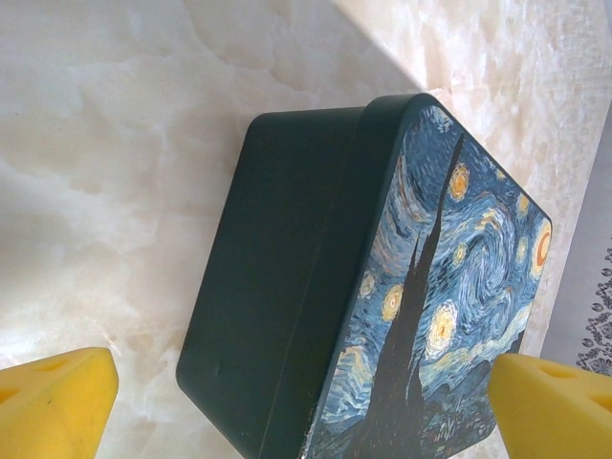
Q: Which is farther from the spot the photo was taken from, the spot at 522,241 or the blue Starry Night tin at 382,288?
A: The spot at 522,241
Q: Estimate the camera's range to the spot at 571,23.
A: 393 millimetres
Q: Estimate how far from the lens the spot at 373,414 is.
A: 118 millimetres
